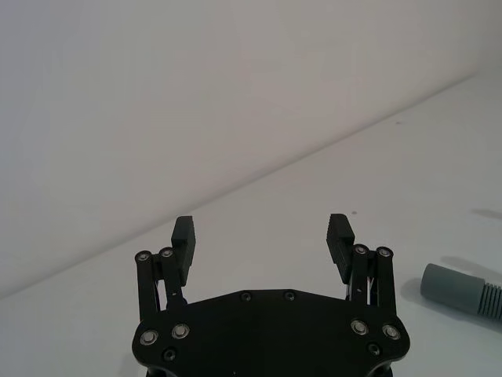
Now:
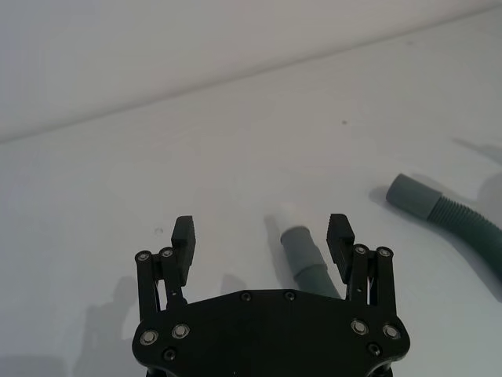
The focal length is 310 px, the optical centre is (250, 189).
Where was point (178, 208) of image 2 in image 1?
hidden
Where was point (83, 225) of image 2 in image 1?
[86, 363]
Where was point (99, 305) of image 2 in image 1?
out of view
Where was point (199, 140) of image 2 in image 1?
[203, 244]
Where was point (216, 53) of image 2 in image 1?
[209, 157]
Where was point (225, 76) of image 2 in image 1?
[222, 175]
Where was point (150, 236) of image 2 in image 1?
hidden
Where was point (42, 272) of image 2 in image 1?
out of view
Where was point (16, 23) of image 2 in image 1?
[22, 169]
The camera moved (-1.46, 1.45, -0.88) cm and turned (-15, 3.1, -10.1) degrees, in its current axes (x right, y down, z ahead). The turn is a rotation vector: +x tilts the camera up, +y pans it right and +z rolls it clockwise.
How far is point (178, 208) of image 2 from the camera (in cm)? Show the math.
Same point in image 1: hidden, so can't triangulate
Estimated depth ≈ 27.9 cm
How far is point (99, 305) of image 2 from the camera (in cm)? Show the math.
Same point in image 1: out of view, so can't triangulate
Estimated depth ≈ 21.6 cm
